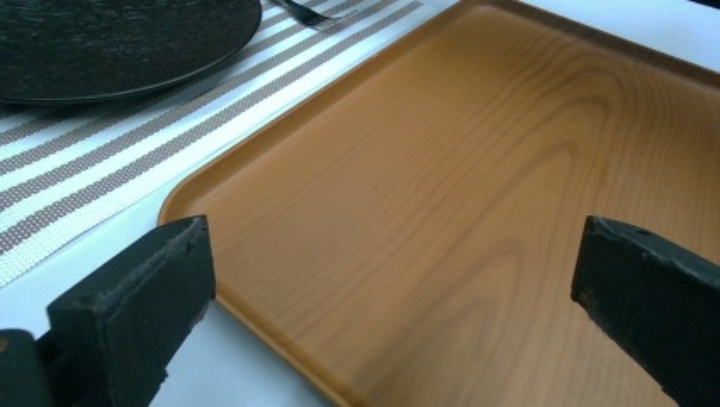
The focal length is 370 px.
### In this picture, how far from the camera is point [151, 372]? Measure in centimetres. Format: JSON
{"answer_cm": 6.4}

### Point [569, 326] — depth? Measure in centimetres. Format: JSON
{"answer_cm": 16.0}

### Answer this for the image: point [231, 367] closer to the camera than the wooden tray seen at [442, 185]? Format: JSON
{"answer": true}

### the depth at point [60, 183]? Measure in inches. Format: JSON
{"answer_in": 7.2}

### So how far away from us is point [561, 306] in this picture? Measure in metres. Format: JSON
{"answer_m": 0.166}

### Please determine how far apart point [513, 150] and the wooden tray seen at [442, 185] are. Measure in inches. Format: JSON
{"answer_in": 2.4}

